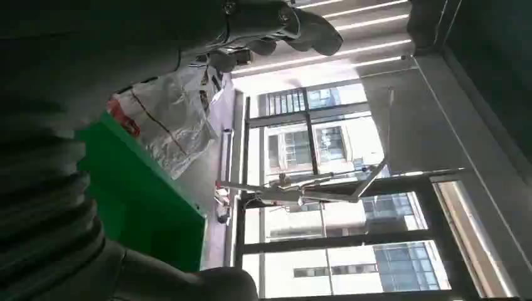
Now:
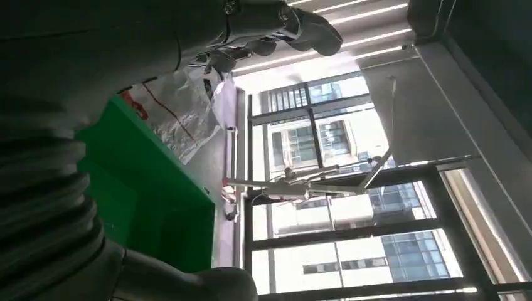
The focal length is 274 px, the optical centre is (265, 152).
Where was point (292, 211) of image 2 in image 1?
[285, 213]
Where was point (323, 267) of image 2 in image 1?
[313, 271]
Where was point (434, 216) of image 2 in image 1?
[425, 227]
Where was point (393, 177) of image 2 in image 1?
[387, 187]
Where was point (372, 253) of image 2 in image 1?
[363, 259]
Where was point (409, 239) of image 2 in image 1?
[400, 247]
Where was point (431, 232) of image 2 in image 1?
[422, 242]
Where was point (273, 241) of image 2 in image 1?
[265, 245]
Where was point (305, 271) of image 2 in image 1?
[295, 275]
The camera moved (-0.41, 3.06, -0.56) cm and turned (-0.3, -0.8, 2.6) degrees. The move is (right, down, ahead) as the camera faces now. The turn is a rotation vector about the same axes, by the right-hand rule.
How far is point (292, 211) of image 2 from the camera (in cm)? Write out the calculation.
Match in image 1: (285, 213)
Lens distortion: small
Corrected for the turn = (285, 213) rotated by (0.3, 0.8, -2.6) degrees = (292, 211)
Disparity in x = 292 − 292 = 0 px, too small to triangulate
Depth ≈ 371.1 cm
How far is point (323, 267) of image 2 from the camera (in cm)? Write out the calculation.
Match in image 1: (313, 271)
Lens distortion: small
Corrected for the turn = (313, 271) rotated by (0.3, 0.8, -2.6) degrees = (322, 267)
Disparity in x = 322 − 323 = -1 px, too small to triangulate
Depth ≈ 322.3 cm
